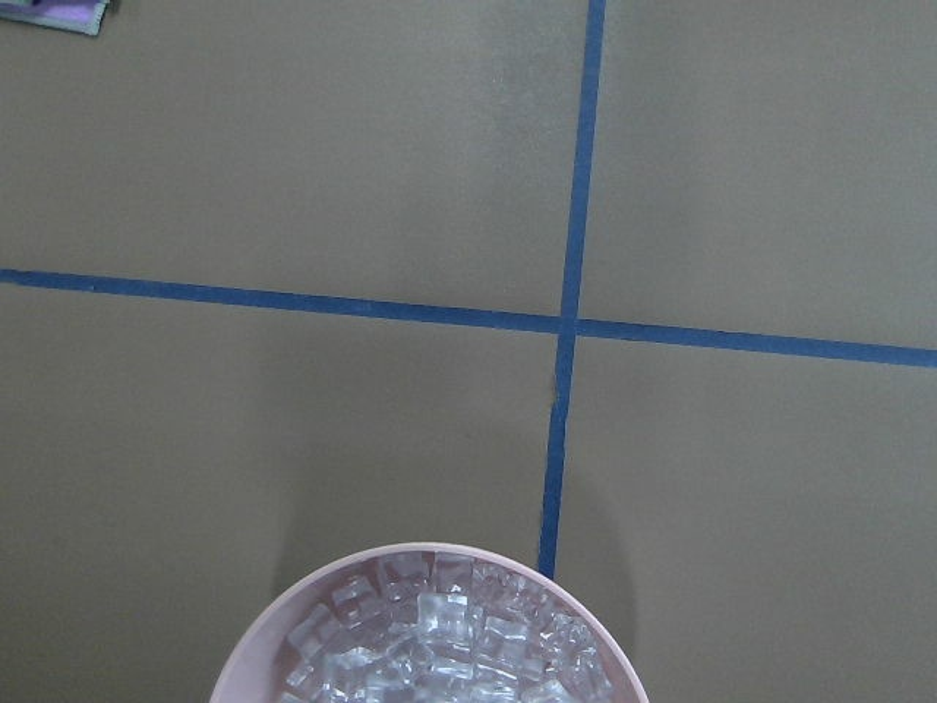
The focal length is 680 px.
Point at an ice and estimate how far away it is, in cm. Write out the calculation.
Position in the image: (308, 637)
Edges: (297, 650), (331, 614)
Apparent span = √((331 - 297)² + (650 - 614)²) = 50 px
Real span ≈ 2.4 cm
Distance = focal length × real span / apparent span = 680 × 2.4 / 50 = 32.6 cm
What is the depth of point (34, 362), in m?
0.412
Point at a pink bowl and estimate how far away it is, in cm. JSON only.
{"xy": [255, 670], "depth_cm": 32.1}
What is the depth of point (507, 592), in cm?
33.5
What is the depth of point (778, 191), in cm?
39.3
